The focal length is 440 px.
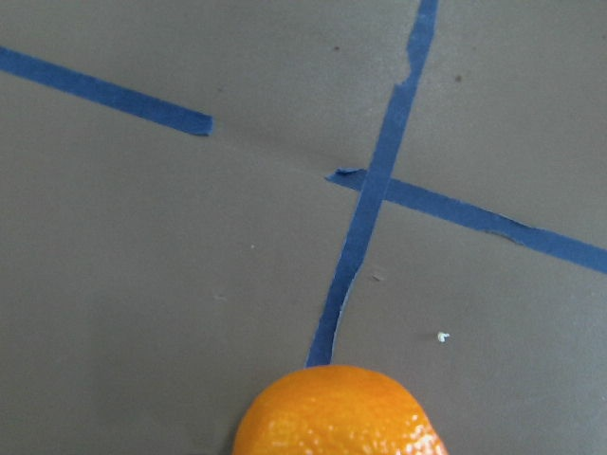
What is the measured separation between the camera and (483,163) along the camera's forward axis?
0.611 feet

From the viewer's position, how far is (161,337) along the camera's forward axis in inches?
6.69

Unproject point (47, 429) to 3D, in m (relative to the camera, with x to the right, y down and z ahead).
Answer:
(-0.096, 0.076, 0.163)

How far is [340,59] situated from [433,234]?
8.5cm

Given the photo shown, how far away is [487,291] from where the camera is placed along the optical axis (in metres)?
0.180

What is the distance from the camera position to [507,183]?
18.6 cm

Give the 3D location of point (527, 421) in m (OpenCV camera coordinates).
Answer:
(0.089, 0.078, 0.174)

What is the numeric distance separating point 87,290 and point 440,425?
0.484 feet

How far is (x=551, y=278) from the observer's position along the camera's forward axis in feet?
0.598

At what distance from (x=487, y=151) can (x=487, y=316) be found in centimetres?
6.9

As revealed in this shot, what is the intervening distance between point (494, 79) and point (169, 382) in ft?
0.607

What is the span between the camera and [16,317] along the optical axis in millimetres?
167

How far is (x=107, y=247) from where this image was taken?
6.80 inches

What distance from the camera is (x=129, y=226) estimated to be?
0.174 m

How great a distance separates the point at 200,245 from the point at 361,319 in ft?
0.233

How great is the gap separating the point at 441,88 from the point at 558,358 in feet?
0.402

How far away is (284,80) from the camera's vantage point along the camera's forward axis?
18.6cm

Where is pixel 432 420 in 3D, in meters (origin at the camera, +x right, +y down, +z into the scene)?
(0.050, 0.077, 0.172)
